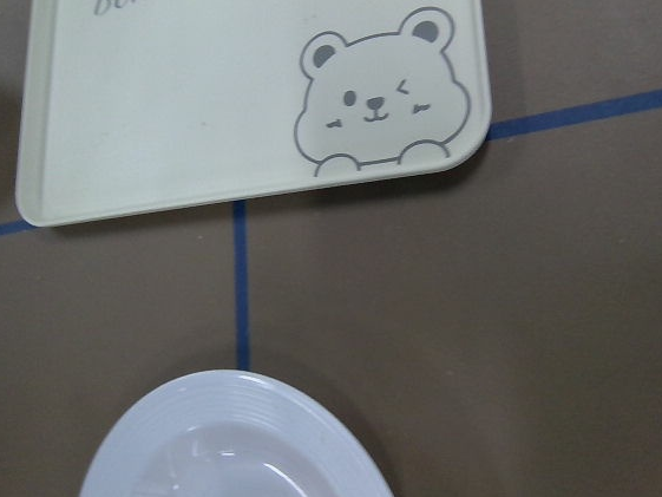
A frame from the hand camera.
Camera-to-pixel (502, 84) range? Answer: Close to 31.7 centimetres.
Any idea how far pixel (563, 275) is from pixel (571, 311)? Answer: 1.9 centimetres or so.
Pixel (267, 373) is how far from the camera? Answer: I'd say 34.9 centimetres.
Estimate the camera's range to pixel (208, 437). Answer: Its depth is about 33.0 centimetres.
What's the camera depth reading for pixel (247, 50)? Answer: 39.5 centimetres.
